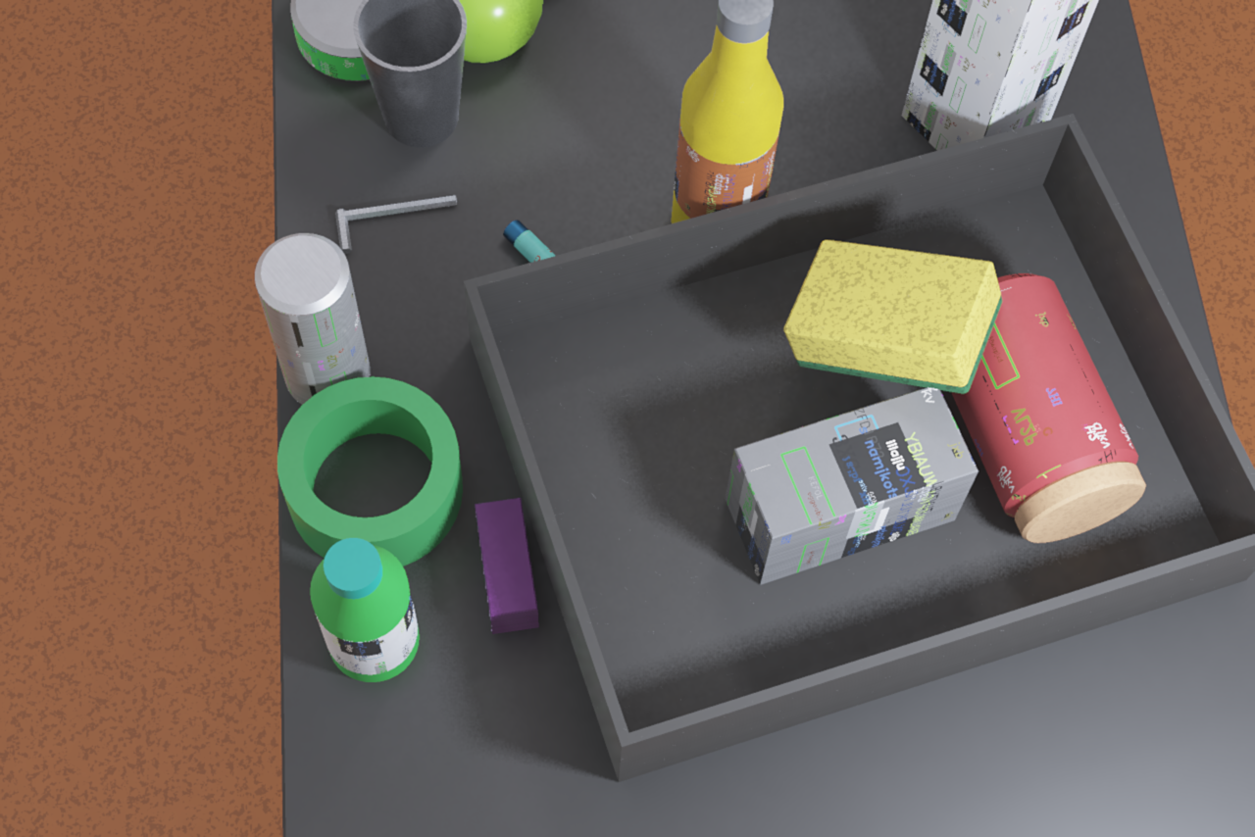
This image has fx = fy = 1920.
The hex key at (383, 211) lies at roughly 1249 mm from the camera.
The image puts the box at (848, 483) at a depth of 1096 mm.
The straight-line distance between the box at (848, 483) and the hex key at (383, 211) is 366 mm.
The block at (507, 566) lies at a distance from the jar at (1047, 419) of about 324 mm.
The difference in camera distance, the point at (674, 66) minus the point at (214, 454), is -817 mm.
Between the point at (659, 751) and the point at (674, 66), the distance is 491 mm.
